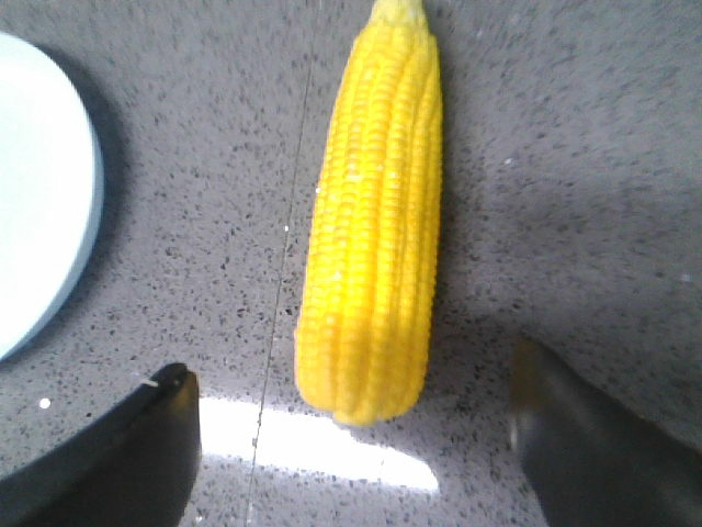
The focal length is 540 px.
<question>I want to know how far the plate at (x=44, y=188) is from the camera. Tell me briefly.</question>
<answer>About 27.3 cm from the camera.</answer>
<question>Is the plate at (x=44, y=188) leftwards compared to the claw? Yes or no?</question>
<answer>yes</answer>
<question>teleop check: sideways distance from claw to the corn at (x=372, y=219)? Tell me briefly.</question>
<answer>Close to 0.5 cm right.</answer>
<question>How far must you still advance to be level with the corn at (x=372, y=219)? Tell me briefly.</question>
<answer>8.6 cm or so.</answer>
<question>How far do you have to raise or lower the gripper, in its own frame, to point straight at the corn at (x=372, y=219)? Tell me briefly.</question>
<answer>Shift 1.4 cm up to line up.</answer>
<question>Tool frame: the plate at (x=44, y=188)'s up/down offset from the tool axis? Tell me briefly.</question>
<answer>A correction of 0.4 cm up.</answer>
